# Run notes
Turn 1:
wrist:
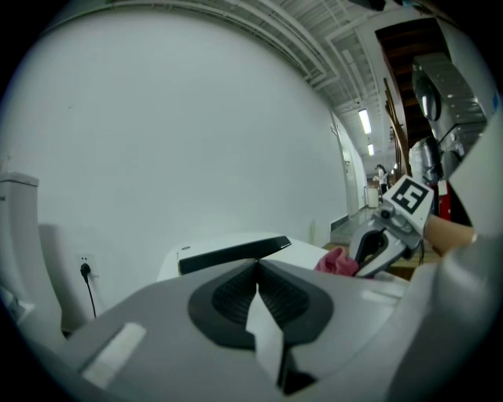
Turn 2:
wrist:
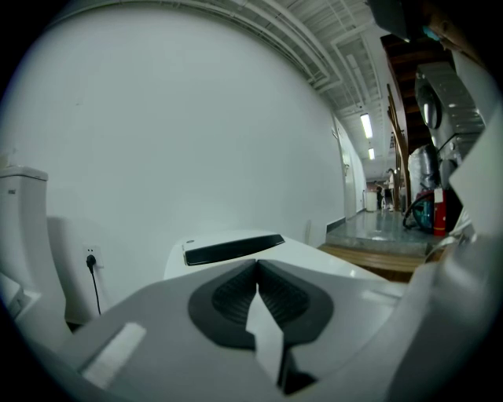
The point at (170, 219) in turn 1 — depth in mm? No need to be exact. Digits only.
356

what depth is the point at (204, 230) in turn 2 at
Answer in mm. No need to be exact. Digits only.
453

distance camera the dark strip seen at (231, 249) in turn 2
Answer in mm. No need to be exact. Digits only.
283

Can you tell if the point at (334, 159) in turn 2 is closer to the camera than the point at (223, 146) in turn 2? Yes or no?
no

